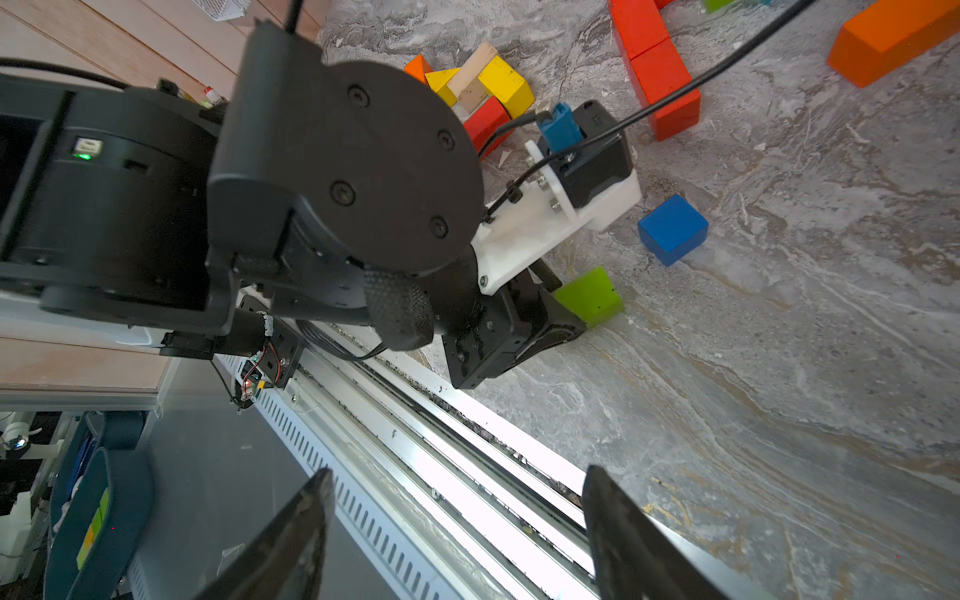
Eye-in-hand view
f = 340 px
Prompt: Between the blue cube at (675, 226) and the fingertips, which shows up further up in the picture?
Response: the blue cube at (675, 226)

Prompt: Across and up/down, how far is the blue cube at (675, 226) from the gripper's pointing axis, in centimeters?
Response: 14.2 centimeters right / 2.7 centimeters up

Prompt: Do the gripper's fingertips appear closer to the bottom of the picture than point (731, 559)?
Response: no

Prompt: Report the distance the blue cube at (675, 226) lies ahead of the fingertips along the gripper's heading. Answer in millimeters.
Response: 159 millimeters

